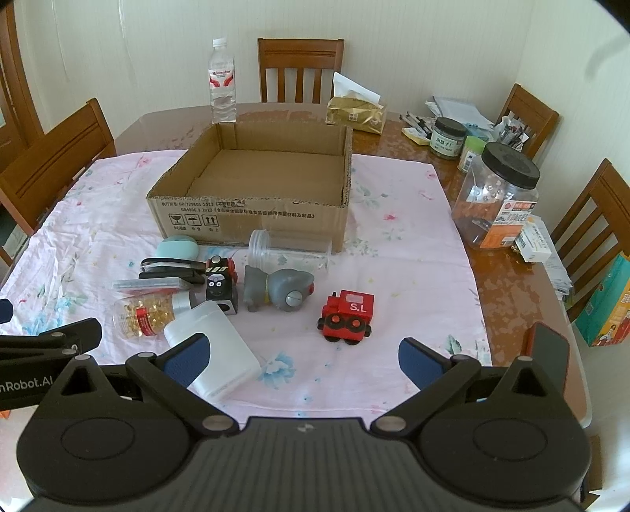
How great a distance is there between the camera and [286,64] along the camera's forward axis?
108.1 cm

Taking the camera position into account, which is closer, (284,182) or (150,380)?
(150,380)

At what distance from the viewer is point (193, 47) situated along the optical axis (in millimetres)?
1037

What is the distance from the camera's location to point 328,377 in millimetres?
271

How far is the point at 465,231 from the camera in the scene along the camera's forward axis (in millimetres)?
391

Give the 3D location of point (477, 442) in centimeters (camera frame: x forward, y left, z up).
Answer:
(4.4, -3.5, -3.5)

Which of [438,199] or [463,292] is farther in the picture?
[438,199]

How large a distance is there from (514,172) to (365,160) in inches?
11.39

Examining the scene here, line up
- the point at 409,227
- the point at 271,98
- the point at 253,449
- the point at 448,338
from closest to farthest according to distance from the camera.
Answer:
1. the point at 253,449
2. the point at 448,338
3. the point at 409,227
4. the point at 271,98

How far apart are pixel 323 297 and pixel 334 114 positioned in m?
0.471

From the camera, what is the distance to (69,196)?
456 millimetres

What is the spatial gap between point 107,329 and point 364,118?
0.625m

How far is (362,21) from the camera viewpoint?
36.97 inches

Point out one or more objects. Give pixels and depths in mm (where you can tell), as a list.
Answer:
- black toy train (223, 286): 282 mm
- white container (214, 346)
- grey elephant toy (278, 290): 286 mm
- capsule bottle (147, 313): 263 mm
- red phone (548, 358): 259 mm
- tissue pack (356, 110): 576 mm

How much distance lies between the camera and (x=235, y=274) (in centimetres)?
31.3

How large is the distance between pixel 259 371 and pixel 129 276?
0.724 ft

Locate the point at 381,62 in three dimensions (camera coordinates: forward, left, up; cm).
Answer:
(108.9, -35.6, 97.6)

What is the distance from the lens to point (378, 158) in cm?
52.8
